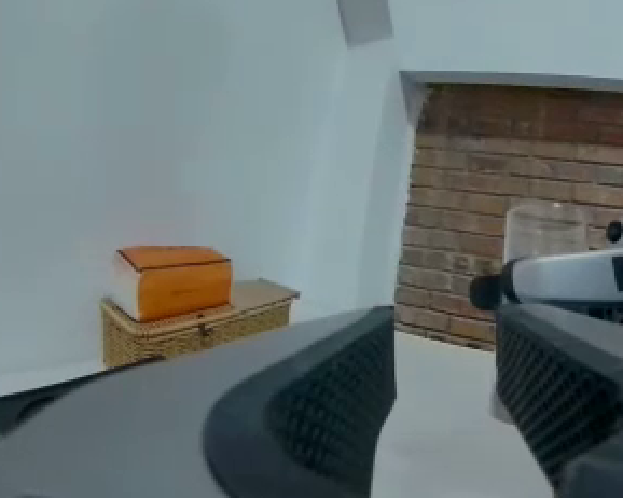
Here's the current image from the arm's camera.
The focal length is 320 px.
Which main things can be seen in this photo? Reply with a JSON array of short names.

["gripper fingers", "clear container", "orange and white box", "wicker basket", "brick wall", "white wall", "white surface"]

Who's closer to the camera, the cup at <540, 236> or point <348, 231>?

The cup at <540, 236>.

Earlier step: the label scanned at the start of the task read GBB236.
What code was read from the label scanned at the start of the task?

The scanned label read GBB236.

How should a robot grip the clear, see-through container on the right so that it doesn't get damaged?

Close the fingers gently around its sides and keep it upright, since it may be fragile.

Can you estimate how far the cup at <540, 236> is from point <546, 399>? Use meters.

0.136 meters.

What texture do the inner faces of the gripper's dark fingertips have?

They have a grid-like, ridged texture.

